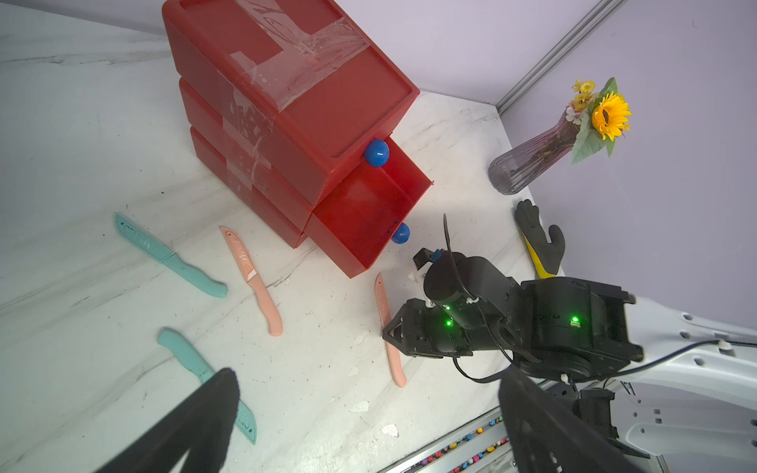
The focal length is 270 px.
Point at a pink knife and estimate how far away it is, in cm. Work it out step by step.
Position in the image: (237, 247)
Opposite edges: (230, 229), (280, 335)
Size in the image = sqrt((280 - 230)^2 + (335 - 229)^2) = 117 px
Real size: about 16.3 cm
Distance from the camera = focal length * real size / size in the image = 270 * 16.3 / 117 = 37.6 cm
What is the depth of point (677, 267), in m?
0.565
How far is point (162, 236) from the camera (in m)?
0.364
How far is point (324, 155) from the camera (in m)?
0.245
